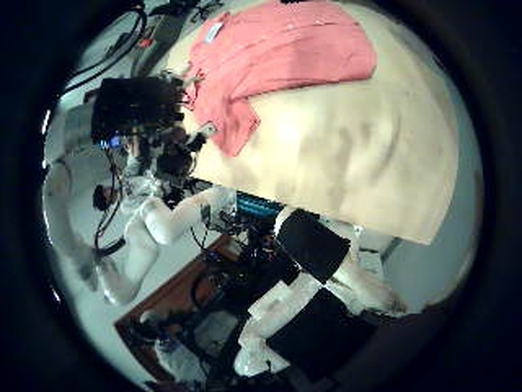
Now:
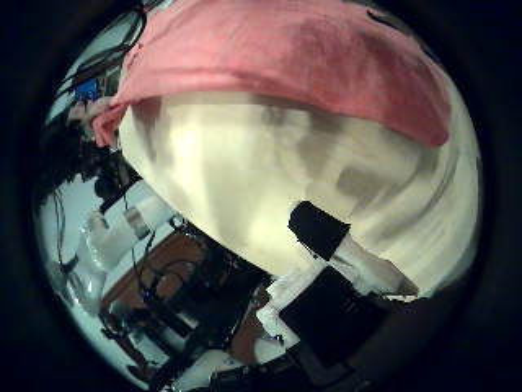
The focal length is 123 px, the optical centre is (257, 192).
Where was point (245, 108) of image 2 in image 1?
[289, 114]
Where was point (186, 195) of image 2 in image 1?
[252, 168]
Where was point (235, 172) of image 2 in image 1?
[287, 140]
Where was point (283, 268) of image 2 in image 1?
[321, 199]
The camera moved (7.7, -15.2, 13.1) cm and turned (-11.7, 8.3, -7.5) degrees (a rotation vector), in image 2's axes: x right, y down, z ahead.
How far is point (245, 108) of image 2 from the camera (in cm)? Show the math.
Match in image 1: (289, 114)
Lens distortion: too large to triangulate
Estimated depth ≈ 9.1 cm
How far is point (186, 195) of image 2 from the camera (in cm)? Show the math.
Match in image 1: (252, 168)
Lens distortion: too large to triangulate
Estimated depth ≈ 20.6 cm
